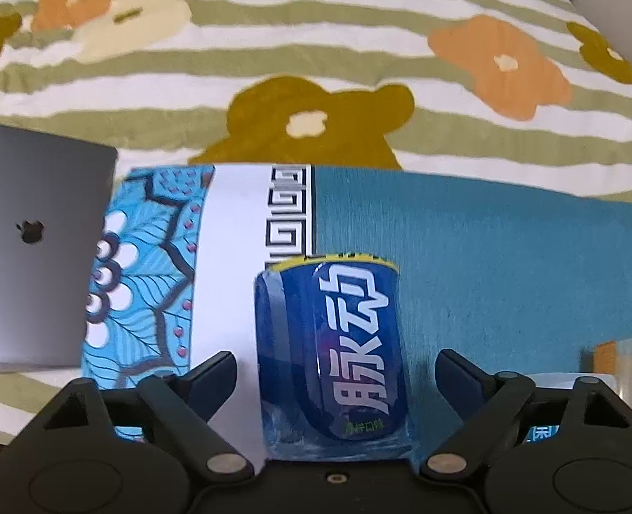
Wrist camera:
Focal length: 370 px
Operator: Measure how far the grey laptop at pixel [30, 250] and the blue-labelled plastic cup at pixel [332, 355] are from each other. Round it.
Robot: ~40 centimeters
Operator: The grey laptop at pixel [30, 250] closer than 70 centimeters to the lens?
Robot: yes
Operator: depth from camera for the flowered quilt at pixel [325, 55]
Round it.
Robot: ~51 centimeters
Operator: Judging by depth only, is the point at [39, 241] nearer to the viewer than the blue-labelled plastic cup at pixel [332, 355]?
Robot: no
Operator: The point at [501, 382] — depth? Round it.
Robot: ~10 centimeters
